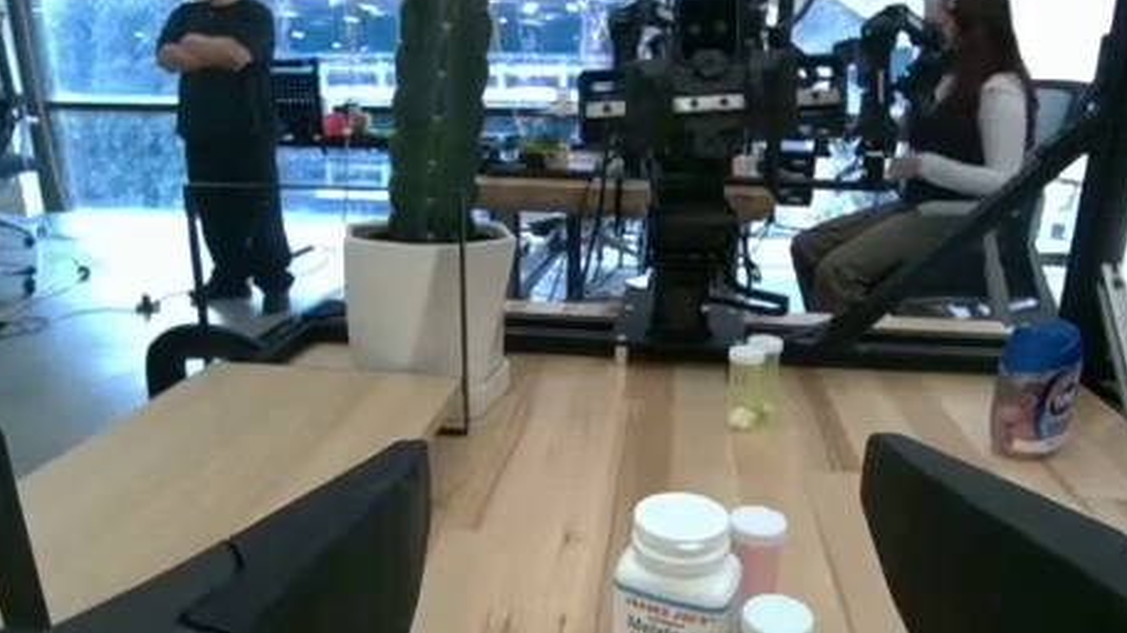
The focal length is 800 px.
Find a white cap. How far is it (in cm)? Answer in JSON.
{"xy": [777, 619], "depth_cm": 29.7}
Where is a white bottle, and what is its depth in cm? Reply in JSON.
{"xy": [678, 569], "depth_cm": 31.2}
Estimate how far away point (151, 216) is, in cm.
466.1
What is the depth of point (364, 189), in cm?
399.2
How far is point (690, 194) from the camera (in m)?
0.72
